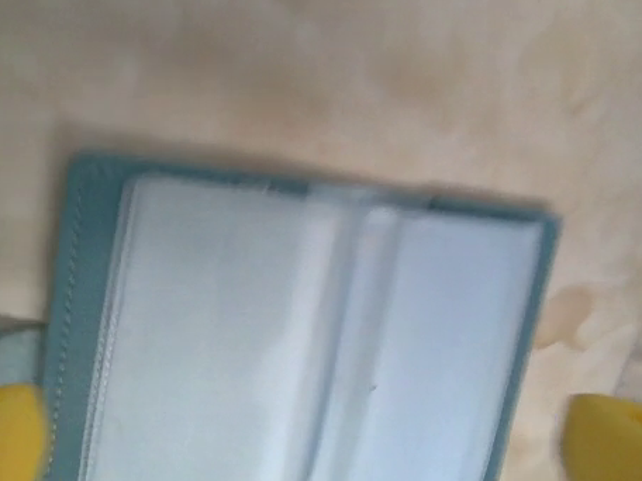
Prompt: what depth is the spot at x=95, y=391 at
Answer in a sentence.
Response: Its depth is about 5.0 inches.

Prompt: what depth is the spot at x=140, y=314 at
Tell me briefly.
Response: Around 5.2 inches.

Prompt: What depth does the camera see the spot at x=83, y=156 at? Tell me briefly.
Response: 4.6 inches from the camera.

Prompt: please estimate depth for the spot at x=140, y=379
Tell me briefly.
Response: Roughly 5.2 inches.

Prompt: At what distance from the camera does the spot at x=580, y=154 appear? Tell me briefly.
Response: Depth: 7.7 inches.

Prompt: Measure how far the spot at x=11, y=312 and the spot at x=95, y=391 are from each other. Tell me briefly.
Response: About 1.0 inches apart.

